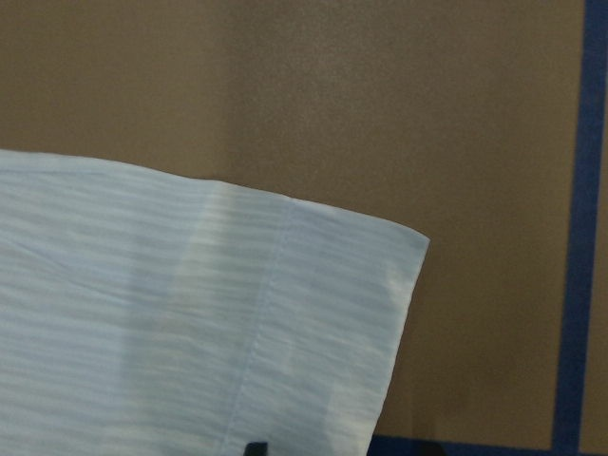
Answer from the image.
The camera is 160mm above the table.
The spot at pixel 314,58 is 0mm above the table.
